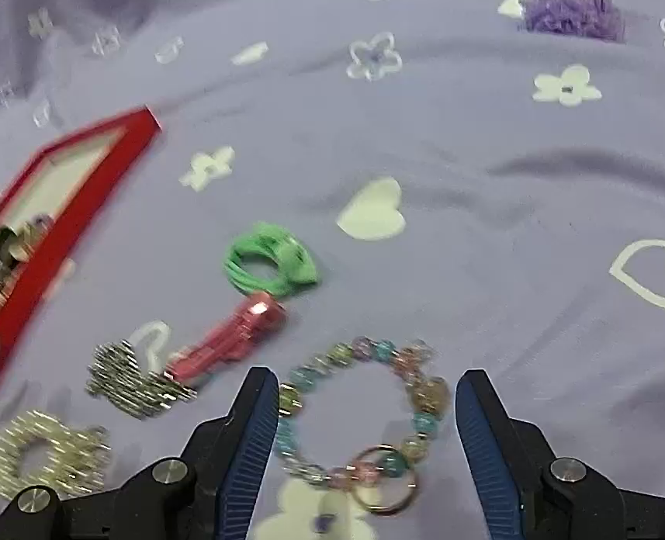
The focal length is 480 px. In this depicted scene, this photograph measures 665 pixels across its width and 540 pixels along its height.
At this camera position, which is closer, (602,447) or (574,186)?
(602,447)

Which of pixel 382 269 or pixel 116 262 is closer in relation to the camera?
pixel 382 269

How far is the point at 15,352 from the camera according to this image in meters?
0.280

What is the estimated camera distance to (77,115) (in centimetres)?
51.6

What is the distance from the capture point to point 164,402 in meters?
0.208

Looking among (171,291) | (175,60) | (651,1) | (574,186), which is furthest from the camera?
(175,60)

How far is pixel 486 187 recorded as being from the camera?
223 mm

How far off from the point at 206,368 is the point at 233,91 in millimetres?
264

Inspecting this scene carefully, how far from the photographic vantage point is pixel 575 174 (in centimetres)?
20.6

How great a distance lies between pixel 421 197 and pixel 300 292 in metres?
0.076

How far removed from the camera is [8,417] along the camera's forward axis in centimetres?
23.6

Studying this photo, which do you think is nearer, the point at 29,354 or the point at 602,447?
the point at 602,447

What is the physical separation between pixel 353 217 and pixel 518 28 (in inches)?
7.91

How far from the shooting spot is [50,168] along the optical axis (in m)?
0.498

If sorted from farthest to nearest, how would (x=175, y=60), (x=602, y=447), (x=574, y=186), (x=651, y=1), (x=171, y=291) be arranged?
(x=175, y=60)
(x=651, y=1)
(x=171, y=291)
(x=574, y=186)
(x=602, y=447)

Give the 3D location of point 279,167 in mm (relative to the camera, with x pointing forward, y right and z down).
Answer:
(295, -34, -64)

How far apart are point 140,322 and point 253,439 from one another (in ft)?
0.591

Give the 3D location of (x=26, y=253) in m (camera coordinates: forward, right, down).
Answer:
(0.360, -0.270, -0.013)

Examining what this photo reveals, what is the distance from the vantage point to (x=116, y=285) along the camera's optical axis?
284 mm

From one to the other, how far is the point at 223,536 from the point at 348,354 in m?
0.125

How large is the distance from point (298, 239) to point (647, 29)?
294 mm

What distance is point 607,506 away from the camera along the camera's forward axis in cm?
6.3

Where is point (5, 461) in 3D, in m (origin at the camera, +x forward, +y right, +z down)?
(0.200, -0.179, 0.104)
